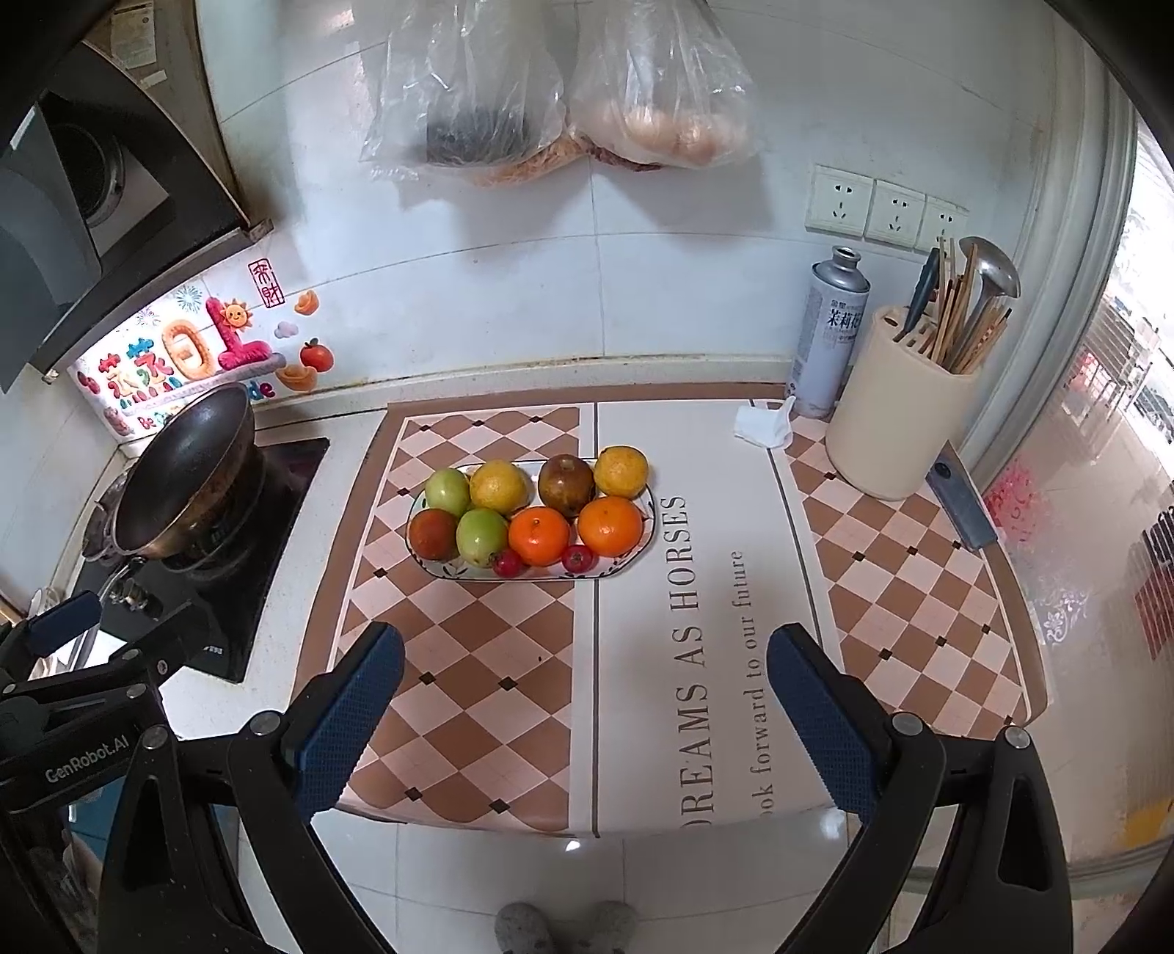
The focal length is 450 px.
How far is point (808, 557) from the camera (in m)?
0.46
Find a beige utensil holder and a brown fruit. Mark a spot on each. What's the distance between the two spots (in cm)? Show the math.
Beige utensil holder: pixel (902, 405), depth: about 39.8 cm
Brown fruit: pixel (564, 478), depth: about 47.6 cm
Difference across the image: about 37.7 cm
Depth difference = 47.6 - 39.8 = 7.8 cm
Straight-line distance = sqrt(difference across the image^2 + depth difference^2) = sqrt(37.7^2 + 7.8^2) = 38.5 cm
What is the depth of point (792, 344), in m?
0.60
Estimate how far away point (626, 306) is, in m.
0.57
